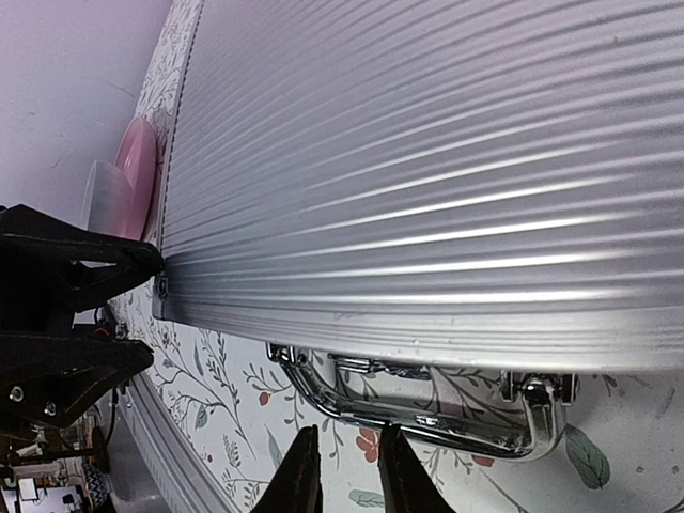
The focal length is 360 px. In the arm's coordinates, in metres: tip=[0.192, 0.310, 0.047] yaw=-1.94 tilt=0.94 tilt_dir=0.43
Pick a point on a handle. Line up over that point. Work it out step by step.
Handle: at (428, 412)
Going straight down, the gripper lands at: (414, 415)
Gap right in the picture ~ 0.003 m
Gap up in the picture ~ 0.001 m
Picture right, in the arm's axes = (cos(yaw), sin(yaw)) = (cos(-1.94), sin(-1.94)) = (-0.361, -0.933)
Picture up, in the arm's axes = (-sin(yaw), cos(yaw)) = (0.933, -0.361)
Move = gap right * picture right + gap up * picture up = 0.003 * (-0.361, -0.933) + 0.001 * (0.933, -0.361) = (0.000, -0.003) m
Target = tip + move = (0.192, 0.310) + (0.000, -0.003) = (0.192, 0.307) m
Distance to move = sqrt(0.000**2 + (-0.003)**2) = 0.003 m
Lined up already (within 0.02 m)? 0.003 < 0.02, so yes
